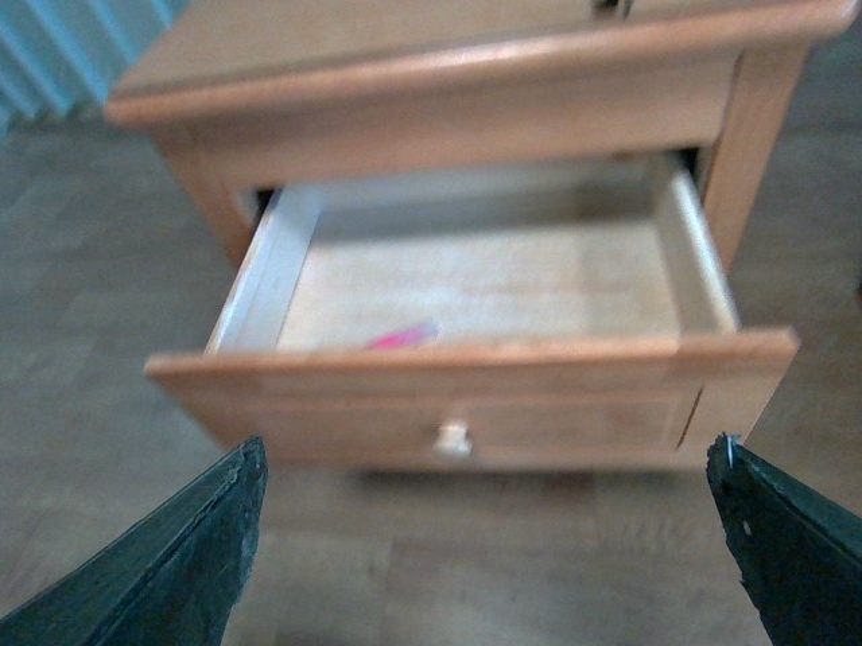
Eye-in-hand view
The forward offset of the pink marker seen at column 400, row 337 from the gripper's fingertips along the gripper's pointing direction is 312 mm.
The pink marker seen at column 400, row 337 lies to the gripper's left.
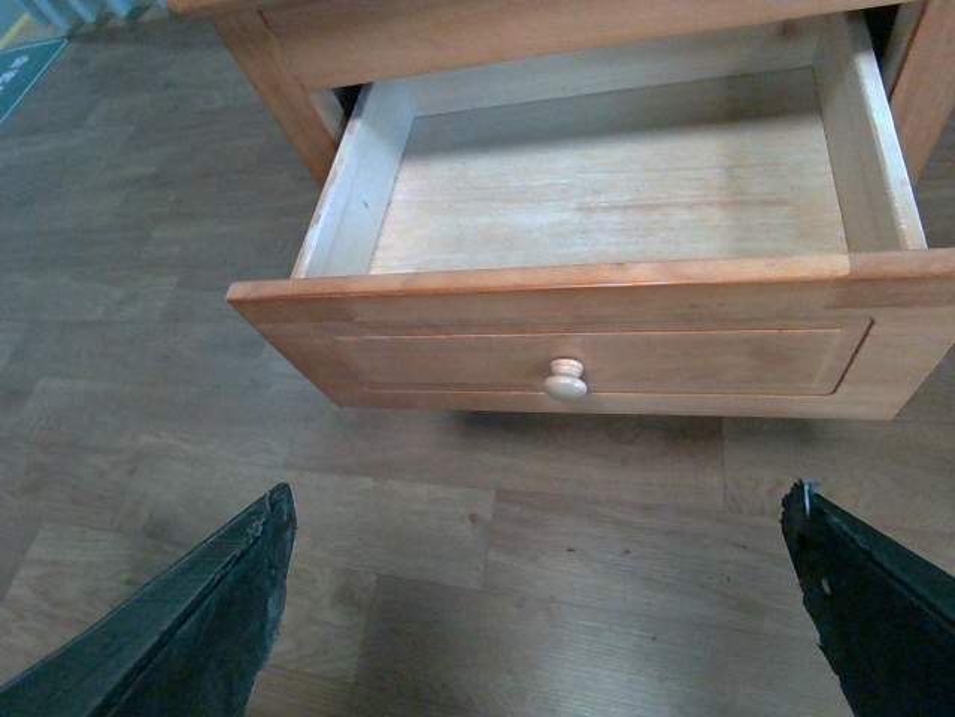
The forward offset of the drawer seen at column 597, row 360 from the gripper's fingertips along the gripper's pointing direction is 215 mm.
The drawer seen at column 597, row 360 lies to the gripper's right.
